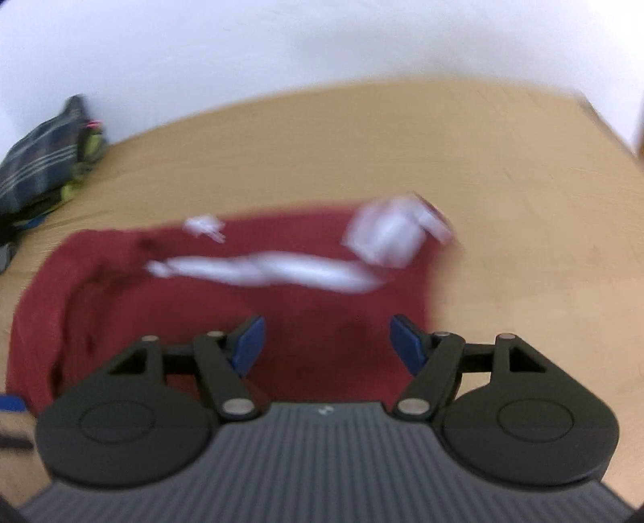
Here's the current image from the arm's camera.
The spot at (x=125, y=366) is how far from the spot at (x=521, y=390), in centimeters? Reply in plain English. The distance from the spot at (x=521, y=390) to the spot at (x=125, y=366) is 10.8 cm.
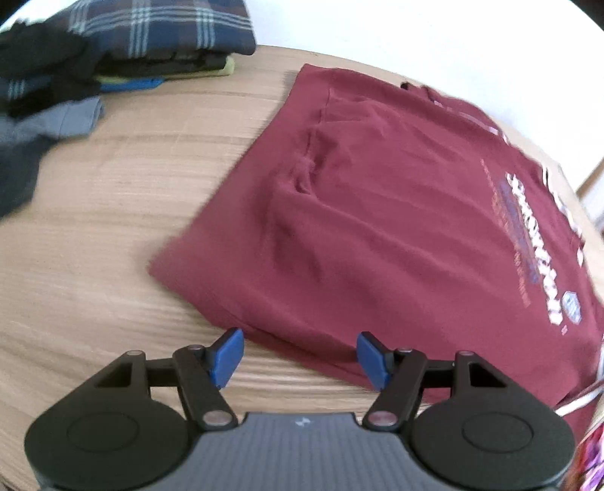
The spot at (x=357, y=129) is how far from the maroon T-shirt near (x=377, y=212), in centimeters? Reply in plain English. The distance from the maroon T-shirt near (x=377, y=212) to the spot at (x=357, y=129) is 13.3 cm.
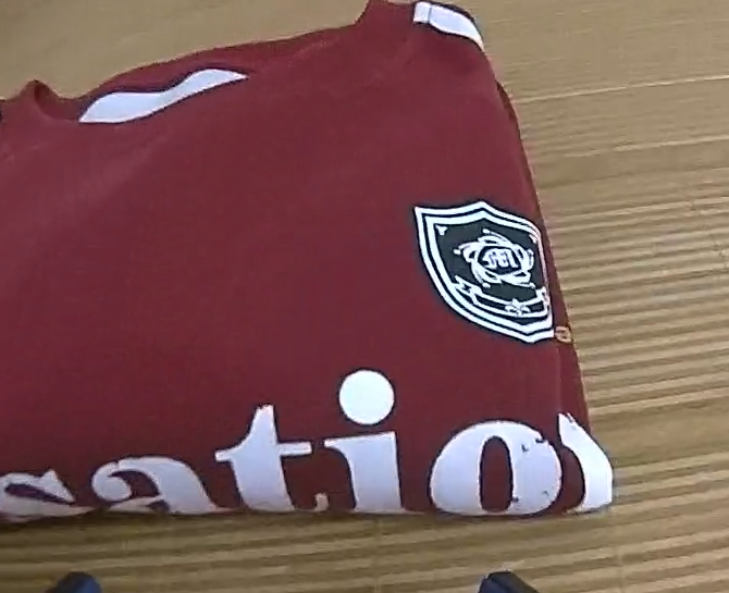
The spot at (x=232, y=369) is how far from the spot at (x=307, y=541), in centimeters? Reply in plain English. The distance from the spot at (x=307, y=541) to the spot at (x=232, y=369) is 5.7 cm.
